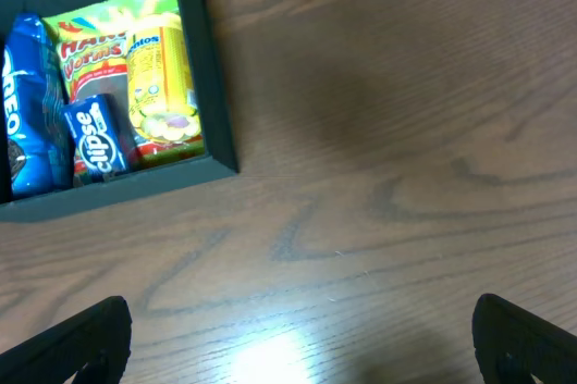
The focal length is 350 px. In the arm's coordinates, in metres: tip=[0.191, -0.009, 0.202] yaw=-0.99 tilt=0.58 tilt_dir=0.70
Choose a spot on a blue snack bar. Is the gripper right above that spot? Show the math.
Blue snack bar: pixel (33, 93)
Spot straight below the gripper: (318, 269)
Offset right in the picture ≈ -0.250 m
Offset up in the picture ≈ 0.153 m
Picture right, in the arm's axes = (cos(yaw), sin(yaw)) = (cos(-0.99), sin(-0.99)) = (0.549, -0.836)
Picture up, in the arm's axes = (-sin(yaw), cos(yaw)) = (0.836, 0.549)
Move = offset right * picture right + offset up * picture up = -0.250 * (0.549, -0.836) + 0.153 * (0.836, 0.549) = (-0.009, 0.293) m
Goal = tip + move = (0.191, -0.009) + (-0.009, 0.293) = (0.182, 0.284) m
Distance to move = sqrt((-0.009)^2 + 0.293^2) = 0.293 m
Lined up (within 0.02 m)? 0.293 >= 0.02, so no
